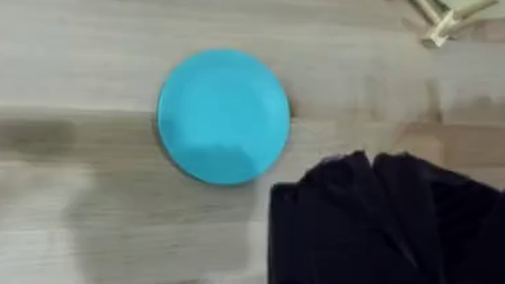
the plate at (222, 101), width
Width-wise, the plate at (222, 101) comes in at 11.4 centimeters.
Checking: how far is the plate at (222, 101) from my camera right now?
The depth of the plate at (222, 101) is 41.9 centimeters.
